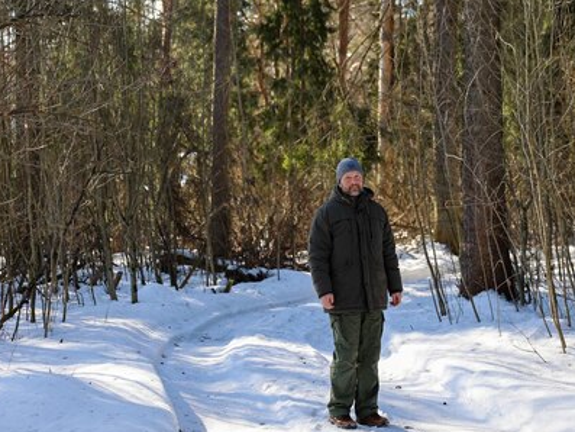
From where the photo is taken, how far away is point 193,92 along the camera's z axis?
15792mm

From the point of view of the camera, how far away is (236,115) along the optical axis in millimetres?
25200

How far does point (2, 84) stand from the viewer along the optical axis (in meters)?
6.44

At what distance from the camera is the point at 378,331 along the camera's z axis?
21.1 ft

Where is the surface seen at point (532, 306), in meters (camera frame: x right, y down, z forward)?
(3.21, 1.19, 11.12)

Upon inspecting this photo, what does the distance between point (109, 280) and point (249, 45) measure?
647 inches

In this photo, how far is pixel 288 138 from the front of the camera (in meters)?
22.6

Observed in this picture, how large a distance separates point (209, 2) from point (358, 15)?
7.50 metres

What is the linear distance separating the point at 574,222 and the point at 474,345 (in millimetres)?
1801

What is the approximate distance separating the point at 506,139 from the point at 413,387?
23.4 feet

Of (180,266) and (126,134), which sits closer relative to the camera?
(126,134)

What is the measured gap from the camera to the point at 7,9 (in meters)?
6.43

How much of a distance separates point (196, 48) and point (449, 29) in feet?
37.3

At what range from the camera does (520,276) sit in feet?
36.0

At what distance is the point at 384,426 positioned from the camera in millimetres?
6261

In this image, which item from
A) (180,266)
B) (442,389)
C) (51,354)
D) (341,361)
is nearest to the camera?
(341,361)

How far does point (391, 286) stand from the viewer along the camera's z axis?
6.56 m

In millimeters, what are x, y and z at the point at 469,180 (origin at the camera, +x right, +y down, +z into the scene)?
(2547, -495, 11786)

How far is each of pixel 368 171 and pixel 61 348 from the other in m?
13.5

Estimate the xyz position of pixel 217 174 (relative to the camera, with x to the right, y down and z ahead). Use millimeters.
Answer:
(-1422, -847, 17365)

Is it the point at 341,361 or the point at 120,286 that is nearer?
the point at 341,361

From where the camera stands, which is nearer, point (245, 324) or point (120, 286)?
point (245, 324)

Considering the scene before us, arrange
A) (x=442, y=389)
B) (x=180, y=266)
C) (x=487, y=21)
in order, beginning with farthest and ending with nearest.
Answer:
(x=180, y=266)
(x=487, y=21)
(x=442, y=389)
